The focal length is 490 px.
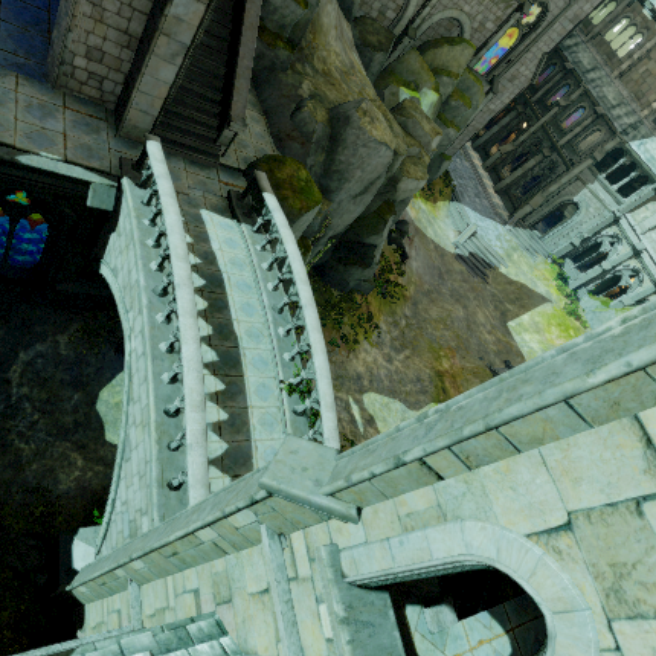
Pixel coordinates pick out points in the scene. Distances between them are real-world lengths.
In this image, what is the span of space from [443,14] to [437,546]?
3399 cm

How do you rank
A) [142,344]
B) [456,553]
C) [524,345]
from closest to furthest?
[456,553], [142,344], [524,345]

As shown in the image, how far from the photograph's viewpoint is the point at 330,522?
15.7 ft

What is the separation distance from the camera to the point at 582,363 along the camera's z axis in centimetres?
309

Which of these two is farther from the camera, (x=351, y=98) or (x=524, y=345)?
(x=524, y=345)

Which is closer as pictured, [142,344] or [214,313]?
[142,344]

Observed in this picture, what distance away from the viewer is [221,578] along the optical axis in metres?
6.25

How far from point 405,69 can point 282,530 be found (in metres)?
30.7

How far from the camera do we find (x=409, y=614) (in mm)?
5834

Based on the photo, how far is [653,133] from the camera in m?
36.9

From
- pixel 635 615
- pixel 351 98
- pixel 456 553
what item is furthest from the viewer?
pixel 351 98

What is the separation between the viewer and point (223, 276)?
12.2 m

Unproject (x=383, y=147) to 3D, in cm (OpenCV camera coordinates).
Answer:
(192, -644, 1785)

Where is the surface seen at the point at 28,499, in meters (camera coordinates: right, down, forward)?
(-8.29, 4.74, 12.76)

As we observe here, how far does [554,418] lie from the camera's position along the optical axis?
124 inches

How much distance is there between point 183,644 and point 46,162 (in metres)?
10.7

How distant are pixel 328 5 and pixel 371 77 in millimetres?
8711

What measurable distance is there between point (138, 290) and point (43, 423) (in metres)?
6.60

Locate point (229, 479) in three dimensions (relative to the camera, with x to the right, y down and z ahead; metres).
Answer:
(-2.07, 3.17, 9.94)

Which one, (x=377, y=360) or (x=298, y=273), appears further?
(x=377, y=360)

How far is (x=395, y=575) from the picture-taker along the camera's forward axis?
4.15m

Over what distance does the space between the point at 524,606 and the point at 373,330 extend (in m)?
18.7

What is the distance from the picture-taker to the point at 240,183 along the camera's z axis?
15.1m
